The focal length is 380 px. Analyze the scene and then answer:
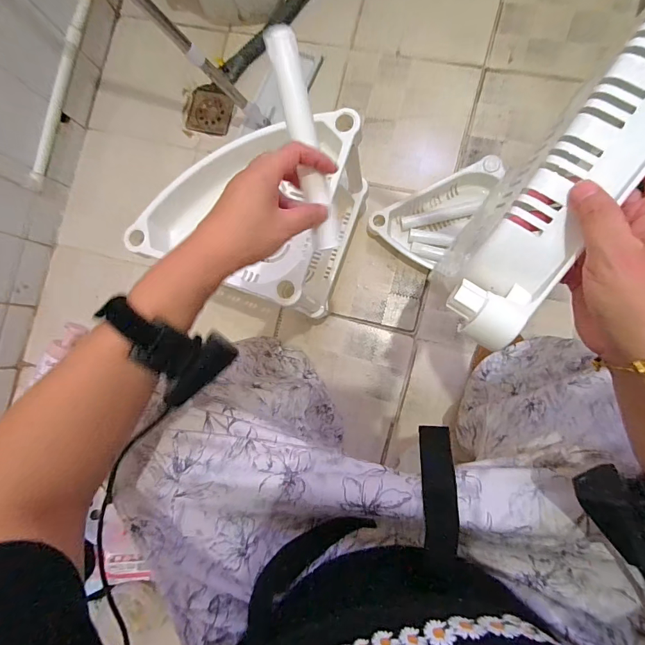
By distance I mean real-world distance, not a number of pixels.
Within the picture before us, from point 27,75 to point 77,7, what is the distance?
20.7cm

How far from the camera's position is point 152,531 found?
373mm

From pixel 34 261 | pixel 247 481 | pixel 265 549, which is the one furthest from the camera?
pixel 34 261

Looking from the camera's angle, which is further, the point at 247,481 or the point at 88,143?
the point at 88,143

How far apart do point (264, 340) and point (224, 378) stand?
284 mm

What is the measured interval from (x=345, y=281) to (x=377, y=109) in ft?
1.319

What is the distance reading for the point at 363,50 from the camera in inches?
34.53

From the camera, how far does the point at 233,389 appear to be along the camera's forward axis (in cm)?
49.4

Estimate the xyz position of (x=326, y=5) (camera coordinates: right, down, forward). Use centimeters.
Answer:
(1.0, -76.0, 90.8)

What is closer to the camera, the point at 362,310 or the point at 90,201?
the point at 362,310

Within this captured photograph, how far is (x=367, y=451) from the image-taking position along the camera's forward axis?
2.690 feet

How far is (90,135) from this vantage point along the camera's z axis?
979 millimetres

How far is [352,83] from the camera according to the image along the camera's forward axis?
2.859ft

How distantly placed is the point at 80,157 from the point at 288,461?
1013 mm

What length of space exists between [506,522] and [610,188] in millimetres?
274

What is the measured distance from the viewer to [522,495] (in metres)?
0.336

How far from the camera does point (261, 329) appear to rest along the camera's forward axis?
0.877 meters

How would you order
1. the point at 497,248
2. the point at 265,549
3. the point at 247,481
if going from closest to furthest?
the point at 497,248 < the point at 247,481 < the point at 265,549

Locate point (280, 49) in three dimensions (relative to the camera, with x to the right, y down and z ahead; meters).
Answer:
(-0.036, -0.236, 0.327)

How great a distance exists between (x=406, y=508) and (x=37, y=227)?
1035mm

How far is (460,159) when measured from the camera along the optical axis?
32.38 inches

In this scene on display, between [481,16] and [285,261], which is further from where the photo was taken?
[481,16]

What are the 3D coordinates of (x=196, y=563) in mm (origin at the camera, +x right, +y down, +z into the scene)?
(-125, 239, 375)
